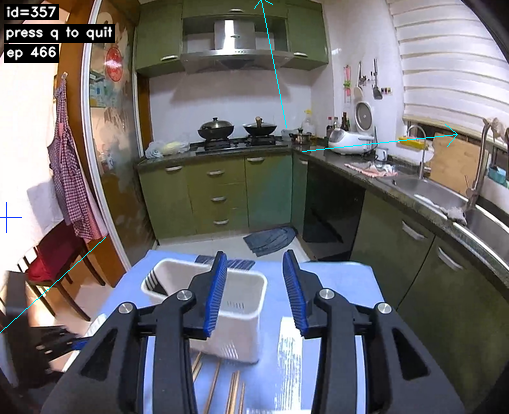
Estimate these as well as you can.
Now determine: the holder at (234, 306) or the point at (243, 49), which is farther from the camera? point at (243, 49)
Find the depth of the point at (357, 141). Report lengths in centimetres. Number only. 117.2
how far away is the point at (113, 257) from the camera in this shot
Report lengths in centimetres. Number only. 102.7
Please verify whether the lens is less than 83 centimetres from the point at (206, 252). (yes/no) No
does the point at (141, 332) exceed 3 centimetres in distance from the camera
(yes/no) Yes
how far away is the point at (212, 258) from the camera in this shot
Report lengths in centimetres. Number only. 47.8
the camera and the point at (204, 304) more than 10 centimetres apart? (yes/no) No
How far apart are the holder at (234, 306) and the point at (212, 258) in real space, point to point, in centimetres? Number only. 25.3
